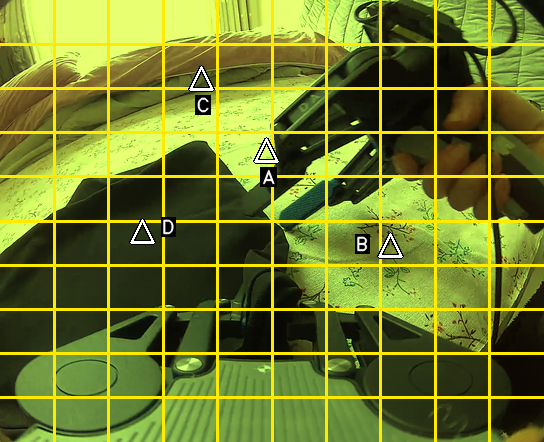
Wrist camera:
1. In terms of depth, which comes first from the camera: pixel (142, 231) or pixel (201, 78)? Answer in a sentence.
Pixel (142, 231) is closest.
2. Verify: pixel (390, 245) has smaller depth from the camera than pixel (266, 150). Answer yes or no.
yes
